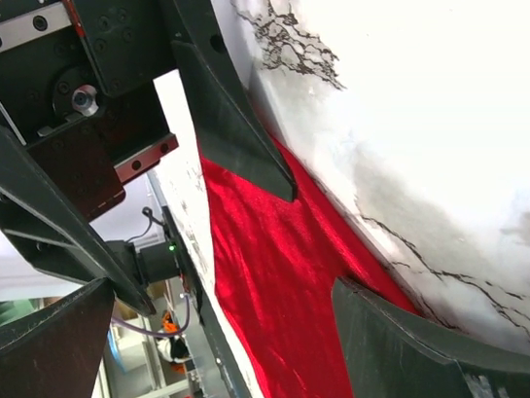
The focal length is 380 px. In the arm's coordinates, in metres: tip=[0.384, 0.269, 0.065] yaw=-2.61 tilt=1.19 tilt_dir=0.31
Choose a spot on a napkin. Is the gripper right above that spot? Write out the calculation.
Napkin: pixel (294, 292)
Spot straight below the gripper: (327, 254)
Error right in the picture ~ -0.025 m
Error up in the picture ~ -0.049 m
Picture right, in the arm's axes = (cos(yaw), sin(yaw)) = (cos(-2.61), sin(-2.61)) = (-0.862, -0.507)
Picture up, in the arm's axes = (-sin(yaw), cos(yaw)) = (0.507, -0.862)
Move = error right * picture right + error up * picture up = -0.025 * (-0.862, -0.507) + (-0.049) * (0.507, -0.862) = (-0.003, 0.055) m
Target = tip + move = (0.384, 0.269) + (-0.003, 0.055) = (0.381, 0.324) m
Distance to move = sqrt((-0.003)**2 + 0.055**2) = 0.055 m
Lined up (within 0.02 m)? 0.055 >= 0.02, so no
